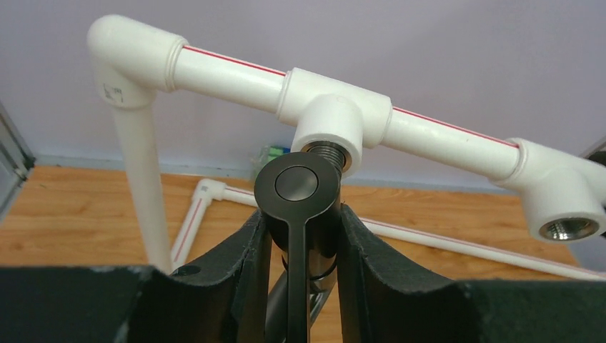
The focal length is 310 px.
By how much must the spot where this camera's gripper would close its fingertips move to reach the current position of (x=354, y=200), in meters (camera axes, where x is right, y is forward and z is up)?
(0.098, 0.507, -0.038)

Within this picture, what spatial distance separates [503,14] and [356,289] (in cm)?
53.5

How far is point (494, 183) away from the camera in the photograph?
0.20 meters

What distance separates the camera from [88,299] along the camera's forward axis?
0.03 m

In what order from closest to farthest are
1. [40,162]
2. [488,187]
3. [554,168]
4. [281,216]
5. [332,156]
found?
[281,216] → [332,156] → [554,168] → [40,162] → [488,187]

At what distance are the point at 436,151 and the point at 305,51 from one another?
1.128ft

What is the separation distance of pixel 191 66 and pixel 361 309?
0.15m

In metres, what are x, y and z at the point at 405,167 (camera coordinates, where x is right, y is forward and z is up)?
(0.218, 0.695, 0.016)

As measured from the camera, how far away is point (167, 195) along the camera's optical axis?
1.812 ft

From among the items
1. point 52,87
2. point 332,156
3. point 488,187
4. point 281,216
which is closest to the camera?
point 281,216

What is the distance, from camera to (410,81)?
20.86 inches

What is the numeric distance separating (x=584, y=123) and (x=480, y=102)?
0.931ft

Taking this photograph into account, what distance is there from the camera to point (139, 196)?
25.5 centimetres

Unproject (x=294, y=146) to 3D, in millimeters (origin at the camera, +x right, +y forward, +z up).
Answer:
(-7, 159, 14)

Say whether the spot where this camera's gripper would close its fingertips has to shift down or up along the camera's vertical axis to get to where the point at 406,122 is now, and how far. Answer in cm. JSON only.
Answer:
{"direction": "up", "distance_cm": 4.8}

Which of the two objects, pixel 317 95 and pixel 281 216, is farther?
pixel 317 95

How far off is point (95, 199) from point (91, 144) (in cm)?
10.8

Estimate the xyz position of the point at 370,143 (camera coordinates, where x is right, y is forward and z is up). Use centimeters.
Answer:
(3.6, 18.0, 1.8)

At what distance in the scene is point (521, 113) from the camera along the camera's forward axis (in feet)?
2.02

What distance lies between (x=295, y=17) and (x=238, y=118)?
0.20 m

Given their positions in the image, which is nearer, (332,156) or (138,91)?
(332,156)

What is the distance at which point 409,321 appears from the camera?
0.171 feet

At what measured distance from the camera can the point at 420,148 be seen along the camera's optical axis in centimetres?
18.4

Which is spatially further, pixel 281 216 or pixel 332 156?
pixel 332 156

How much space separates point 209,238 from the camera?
0.52m

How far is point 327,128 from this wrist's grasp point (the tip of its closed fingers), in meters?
0.04

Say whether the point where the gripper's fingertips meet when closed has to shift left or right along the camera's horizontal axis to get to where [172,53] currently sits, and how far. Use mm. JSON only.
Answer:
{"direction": "left", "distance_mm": 73}
